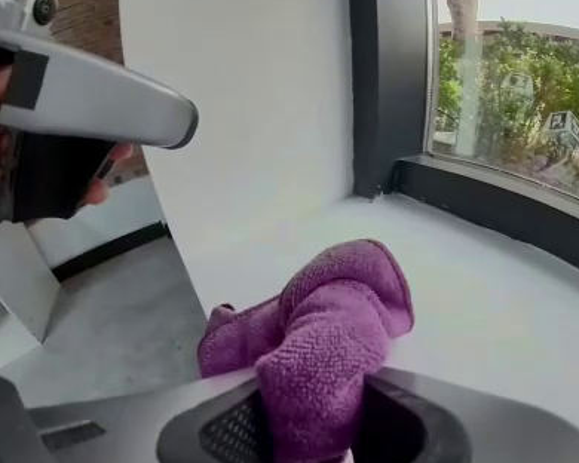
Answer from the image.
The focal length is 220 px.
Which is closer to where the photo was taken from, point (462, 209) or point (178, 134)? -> Point (178, 134)
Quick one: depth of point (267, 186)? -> 10.1 inches
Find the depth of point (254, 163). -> 9.4 inches
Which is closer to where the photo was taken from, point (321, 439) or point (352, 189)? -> Point (321, 439)
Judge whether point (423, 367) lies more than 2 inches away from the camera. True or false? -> True
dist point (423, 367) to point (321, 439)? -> 3.6 inches
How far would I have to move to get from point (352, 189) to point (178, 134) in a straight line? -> 10.8 inches
